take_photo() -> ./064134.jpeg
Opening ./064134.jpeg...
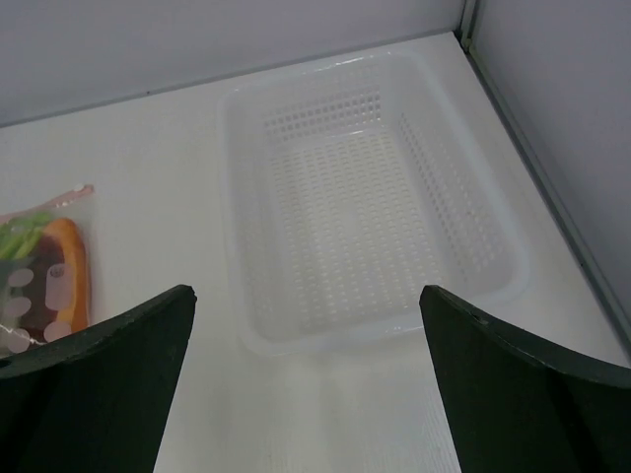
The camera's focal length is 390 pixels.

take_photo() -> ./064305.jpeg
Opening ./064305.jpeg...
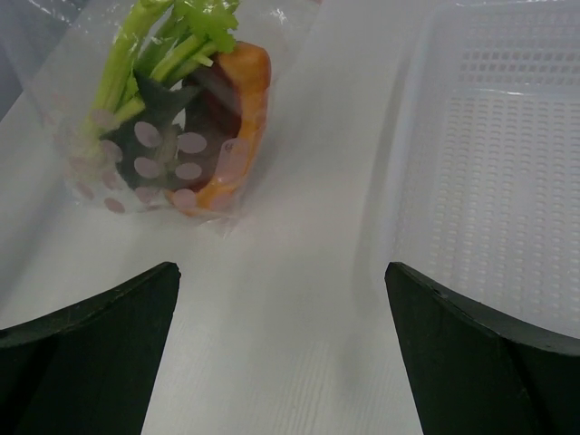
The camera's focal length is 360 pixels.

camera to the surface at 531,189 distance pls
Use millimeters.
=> 379
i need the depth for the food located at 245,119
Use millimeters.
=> 322
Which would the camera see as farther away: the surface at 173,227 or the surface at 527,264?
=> surface at 173,227
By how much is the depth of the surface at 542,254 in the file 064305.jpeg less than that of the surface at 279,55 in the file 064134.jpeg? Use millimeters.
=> 325
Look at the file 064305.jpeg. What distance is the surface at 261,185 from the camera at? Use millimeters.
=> 462
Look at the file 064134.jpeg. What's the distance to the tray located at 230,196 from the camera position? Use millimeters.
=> 408
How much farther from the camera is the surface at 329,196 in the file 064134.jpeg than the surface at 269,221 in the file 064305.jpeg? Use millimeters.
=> 80
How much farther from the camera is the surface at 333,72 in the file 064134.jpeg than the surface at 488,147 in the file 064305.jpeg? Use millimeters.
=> 82
